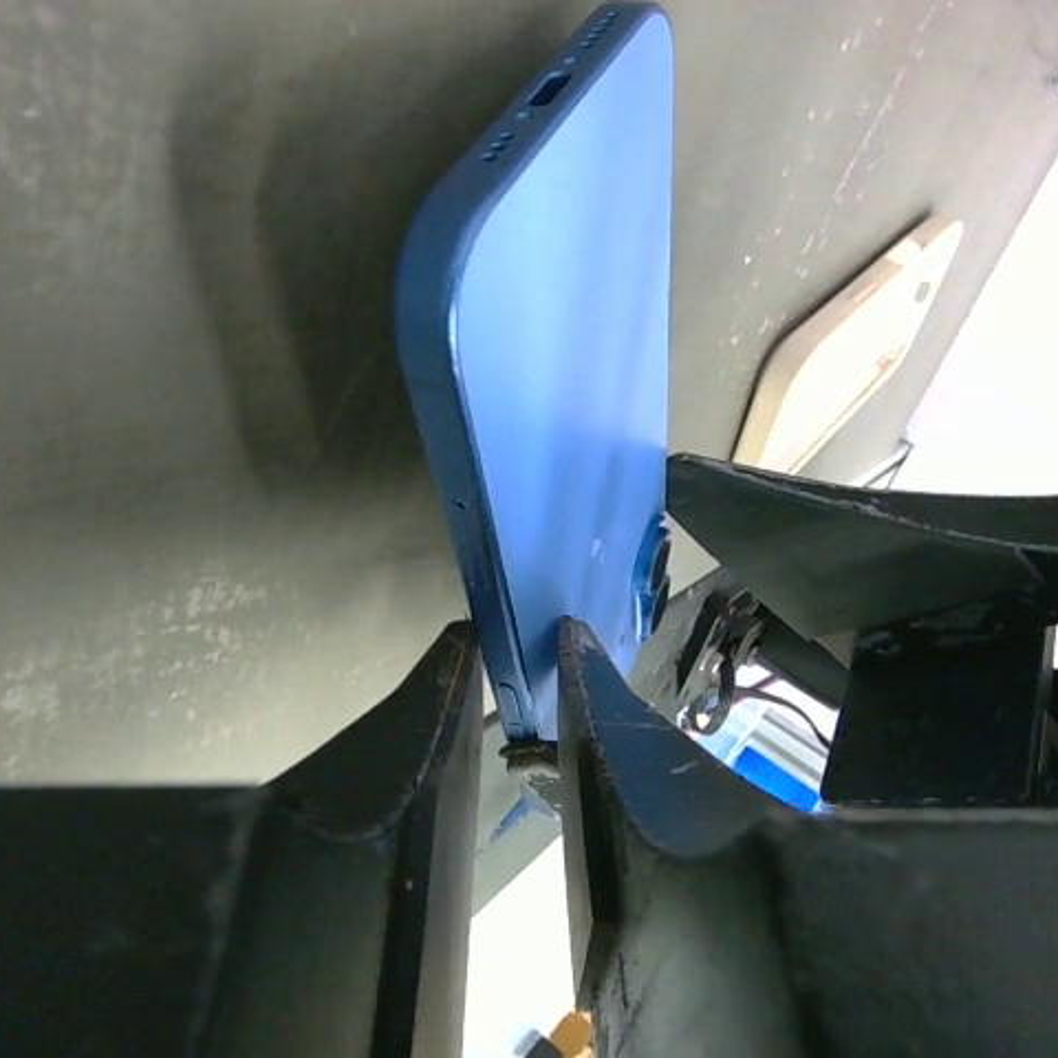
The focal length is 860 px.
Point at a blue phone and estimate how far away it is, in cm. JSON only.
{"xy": [536, 254], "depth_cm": 9.8}
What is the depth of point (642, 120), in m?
0.12
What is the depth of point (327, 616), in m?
0.15
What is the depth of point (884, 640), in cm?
20.8
